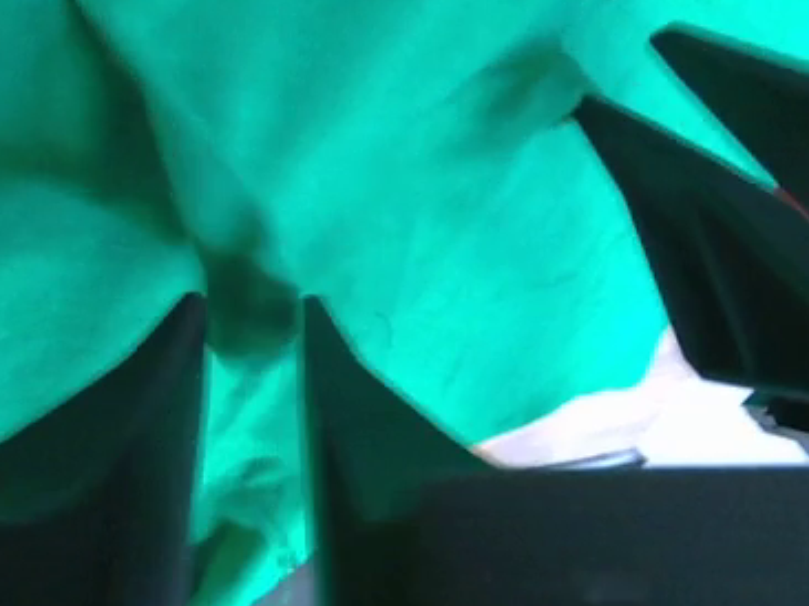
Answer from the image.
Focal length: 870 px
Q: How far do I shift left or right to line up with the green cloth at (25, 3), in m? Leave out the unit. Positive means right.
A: -0.035
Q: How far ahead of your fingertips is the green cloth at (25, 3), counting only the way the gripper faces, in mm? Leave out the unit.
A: 30
